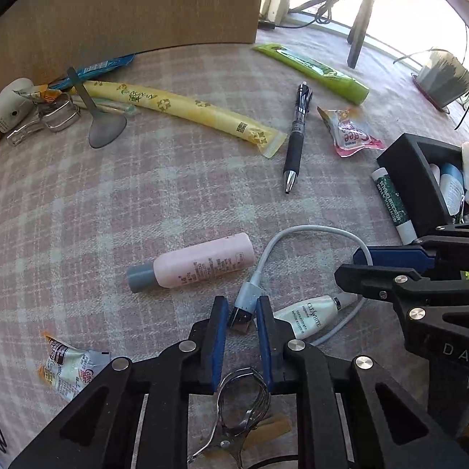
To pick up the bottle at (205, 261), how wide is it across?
1.9 centimeters.
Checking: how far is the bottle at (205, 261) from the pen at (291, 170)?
8.7 centimeters.
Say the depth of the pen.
14.6 centimeters.
